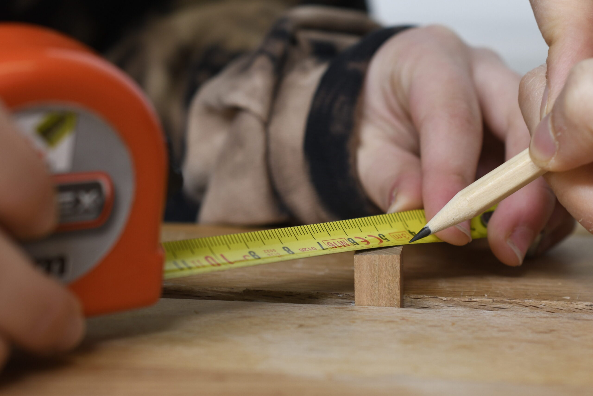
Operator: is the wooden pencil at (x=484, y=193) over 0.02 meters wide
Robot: No
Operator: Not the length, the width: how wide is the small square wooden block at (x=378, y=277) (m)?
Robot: 0.014 meters
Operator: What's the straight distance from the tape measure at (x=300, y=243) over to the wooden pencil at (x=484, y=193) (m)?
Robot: 0.056 meters
